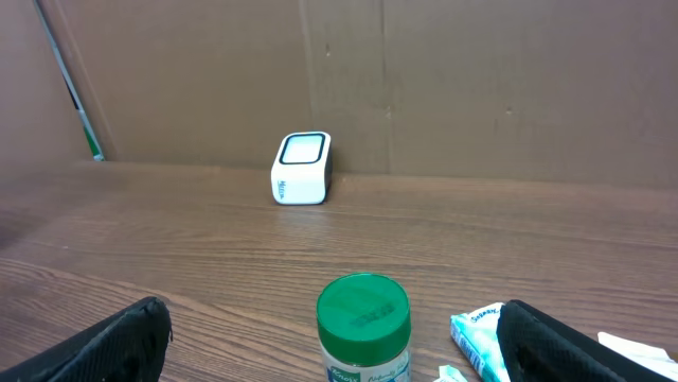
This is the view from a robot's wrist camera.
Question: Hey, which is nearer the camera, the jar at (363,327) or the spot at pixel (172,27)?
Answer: the jar at (363,327)

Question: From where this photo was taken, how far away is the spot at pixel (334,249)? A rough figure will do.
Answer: about 44 cm

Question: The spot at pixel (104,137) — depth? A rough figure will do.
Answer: about 93 cm

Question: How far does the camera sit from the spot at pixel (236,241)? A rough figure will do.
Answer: about 49 cm

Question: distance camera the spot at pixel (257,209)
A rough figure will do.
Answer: about 57 cm

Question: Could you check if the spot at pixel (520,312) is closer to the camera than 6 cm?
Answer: no

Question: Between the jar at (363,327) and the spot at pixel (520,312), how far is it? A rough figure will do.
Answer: about 15 cm

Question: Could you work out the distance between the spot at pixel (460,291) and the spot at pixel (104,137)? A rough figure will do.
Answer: about 99 cm

